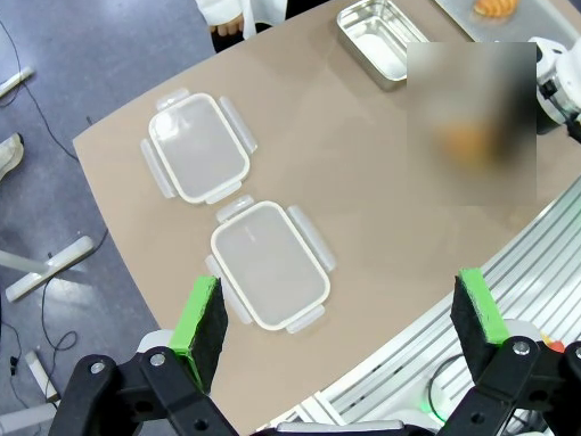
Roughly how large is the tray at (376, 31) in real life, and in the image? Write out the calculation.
True size: about 16.1 cm
Edges: (351, 7), (406, 66)
Size in the image = sqrt((406 - 351)^2 + (66 - 7)^2) = 81 px
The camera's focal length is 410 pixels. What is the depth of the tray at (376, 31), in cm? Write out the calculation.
Depth = focal length * true size / size in the image = 410 * 16.1 / 81 = 81.5 cm
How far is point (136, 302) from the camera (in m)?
1.393
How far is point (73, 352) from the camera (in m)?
1.288
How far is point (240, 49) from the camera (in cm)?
75.9
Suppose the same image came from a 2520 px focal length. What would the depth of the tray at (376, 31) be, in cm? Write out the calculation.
Depth = focal length * true size / size in the image = 2520 * 16.1 / 81 = 500.9 cm
